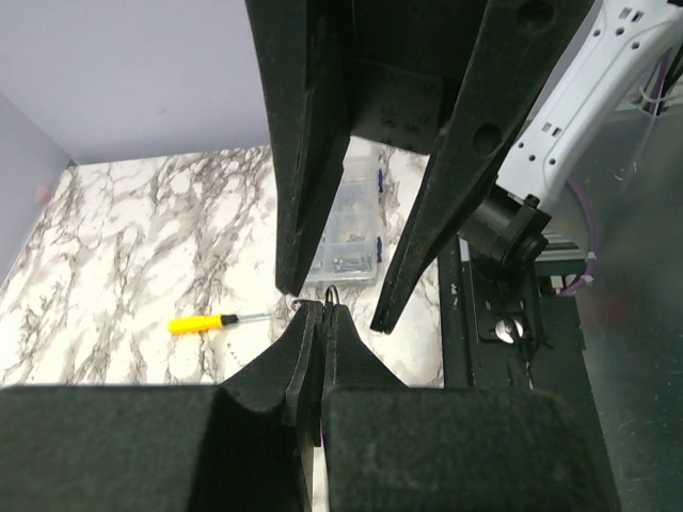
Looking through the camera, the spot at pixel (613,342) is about 0.461 meters away.
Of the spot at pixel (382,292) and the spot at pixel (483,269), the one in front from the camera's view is the spot at pixel (382,292).
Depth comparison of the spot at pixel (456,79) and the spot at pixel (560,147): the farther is the spot at pixel (560,147).
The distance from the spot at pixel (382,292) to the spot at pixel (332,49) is 0.082 meters.
